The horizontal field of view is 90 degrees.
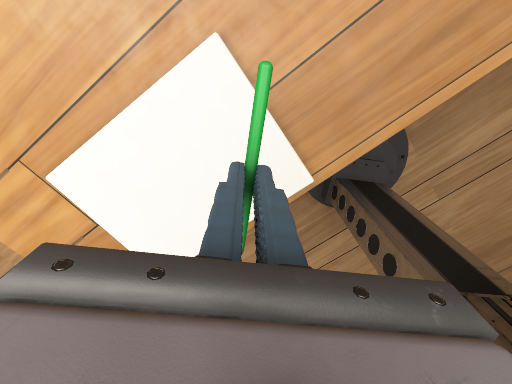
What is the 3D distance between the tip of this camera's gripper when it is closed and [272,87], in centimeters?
18.3

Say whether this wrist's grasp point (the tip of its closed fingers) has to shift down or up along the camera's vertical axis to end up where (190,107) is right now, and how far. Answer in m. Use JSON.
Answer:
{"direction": "up", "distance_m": 0.099}

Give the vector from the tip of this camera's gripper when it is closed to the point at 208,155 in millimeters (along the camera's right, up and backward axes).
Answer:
(-62, 40, -157)

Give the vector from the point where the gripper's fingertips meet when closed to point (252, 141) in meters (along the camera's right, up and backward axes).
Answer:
(0.003, 0.025, 0.021)

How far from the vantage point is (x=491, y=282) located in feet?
1.78

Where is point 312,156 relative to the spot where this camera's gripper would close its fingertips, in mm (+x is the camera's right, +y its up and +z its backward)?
(90, 41, -172)

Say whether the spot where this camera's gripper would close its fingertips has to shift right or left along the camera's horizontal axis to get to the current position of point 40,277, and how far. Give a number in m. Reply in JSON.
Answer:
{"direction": "left", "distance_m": 0.047}

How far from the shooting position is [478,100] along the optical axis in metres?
1.08

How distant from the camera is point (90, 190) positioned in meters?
0.38

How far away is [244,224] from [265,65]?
4.81 inches

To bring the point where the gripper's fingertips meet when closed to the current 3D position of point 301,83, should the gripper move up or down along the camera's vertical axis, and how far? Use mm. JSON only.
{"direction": "up", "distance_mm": 131}

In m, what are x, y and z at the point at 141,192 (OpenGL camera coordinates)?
(-0.173, -0.001, -0.385)

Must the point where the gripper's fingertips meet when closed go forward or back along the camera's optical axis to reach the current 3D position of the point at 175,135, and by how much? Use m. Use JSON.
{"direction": "forward", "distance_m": 0.143}

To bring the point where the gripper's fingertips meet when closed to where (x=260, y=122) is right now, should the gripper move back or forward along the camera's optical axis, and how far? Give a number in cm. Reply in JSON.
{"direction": "back", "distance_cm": 2.7}

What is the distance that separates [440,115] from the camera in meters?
1.10

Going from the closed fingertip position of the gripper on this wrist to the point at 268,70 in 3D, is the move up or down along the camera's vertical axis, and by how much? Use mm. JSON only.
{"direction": "up", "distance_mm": 68}

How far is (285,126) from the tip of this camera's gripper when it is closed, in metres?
0.18

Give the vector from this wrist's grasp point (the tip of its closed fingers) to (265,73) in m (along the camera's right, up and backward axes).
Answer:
(0.012, 0.066, 0.040)
